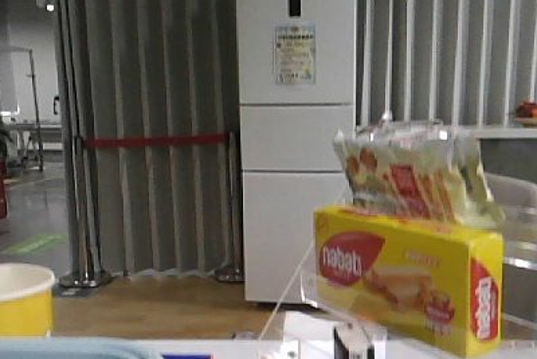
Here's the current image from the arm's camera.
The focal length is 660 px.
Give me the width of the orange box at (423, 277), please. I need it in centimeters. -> 9.5 centimeters
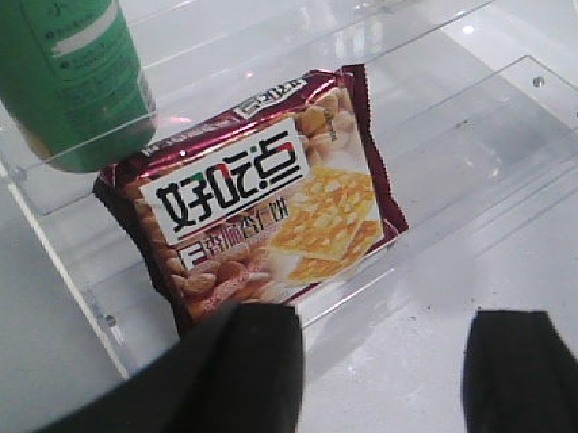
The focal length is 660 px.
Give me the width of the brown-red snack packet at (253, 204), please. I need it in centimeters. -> 13.6 centimeters
